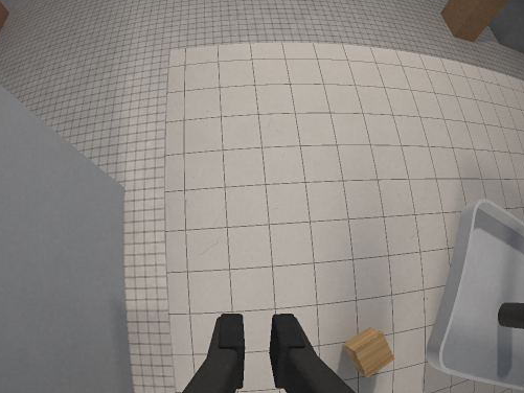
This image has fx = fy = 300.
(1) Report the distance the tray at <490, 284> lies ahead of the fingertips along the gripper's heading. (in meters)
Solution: That'd be 0.174 meters.
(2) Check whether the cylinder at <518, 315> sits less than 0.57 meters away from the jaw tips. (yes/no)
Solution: yes
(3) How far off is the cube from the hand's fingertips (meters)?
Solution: Roughly 0.216 meters.
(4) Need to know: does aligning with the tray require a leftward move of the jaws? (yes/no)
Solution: no
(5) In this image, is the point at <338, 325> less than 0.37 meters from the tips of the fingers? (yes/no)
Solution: yes
